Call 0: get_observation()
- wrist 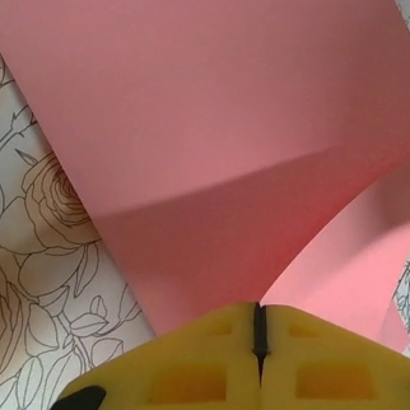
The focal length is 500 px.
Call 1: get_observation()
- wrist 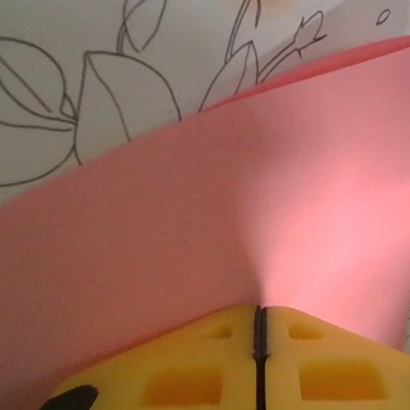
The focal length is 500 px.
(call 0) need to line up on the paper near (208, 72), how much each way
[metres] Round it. 0.01 m left and 0.03 m up.
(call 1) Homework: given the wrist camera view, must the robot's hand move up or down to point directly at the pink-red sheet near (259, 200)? Up, in the image.
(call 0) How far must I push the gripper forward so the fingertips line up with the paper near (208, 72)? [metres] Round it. Approximately 0.06 m.
